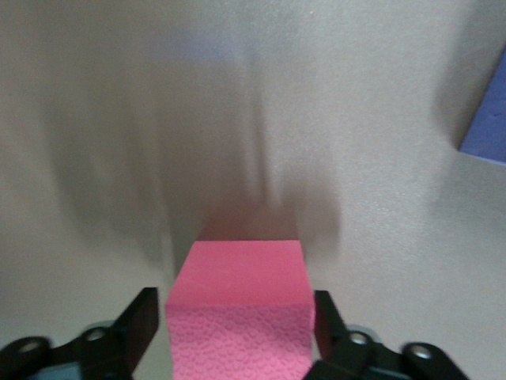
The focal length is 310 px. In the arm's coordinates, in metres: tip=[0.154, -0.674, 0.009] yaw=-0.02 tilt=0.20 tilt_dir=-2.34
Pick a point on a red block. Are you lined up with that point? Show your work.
Red block: at (241, 273)
Going straight down, the gripper lands at: (236, 309)
Error right in the picture ≈ 0.008 m
Error up in the picture ≈ 0.033 m
Picture right, in the arm's axes = (cos(yaw), sin(yaw)) = (cos(-0.02), sin(-0.02)) = (1.000, -0.020)
Picture up, in the arm's axes = (-sin(yaw), cos(yaw)) = (0.020, 1.000)
Move = error right * picture right + error up * picture up = 0.008 * (1.000, -0.020) + 0.033 * (0.020, 1.000) = (0.009, 0.033) m
Goal = tip + move = (0.154, -0.674) + (0.009, 0.033) = (0.163, -0.641) m
Length of the move = sqrt(0.009^2 + 0.033^2) = 0.034 m
Lined up (within 0.02 m)? 0.034 >= 0.02, so no
